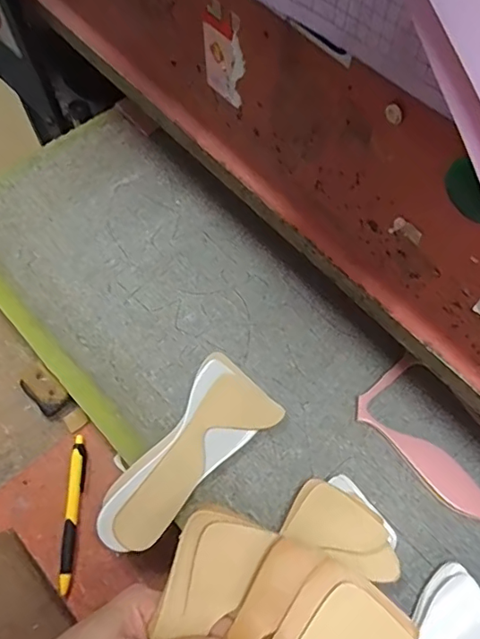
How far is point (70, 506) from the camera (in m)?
0.46
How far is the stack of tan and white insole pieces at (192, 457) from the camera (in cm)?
46.7
